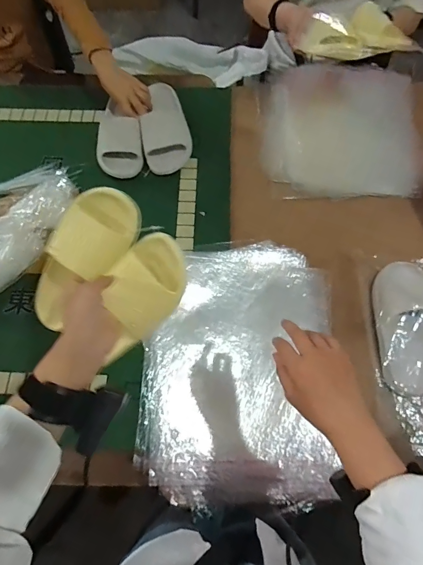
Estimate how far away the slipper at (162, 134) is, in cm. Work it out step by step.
Edges: (150, 85), (175, 172)
Real span across the view ≈ 21.9 cm
Span in the image = sqrt((175 - 150)^2 + (172 - 85)^2) = 91 px
Focal length ≈ 350 px
Distance from the camera = focal length * real span / span in the image = 350 * 21.9 / 91 = 84.2 cm
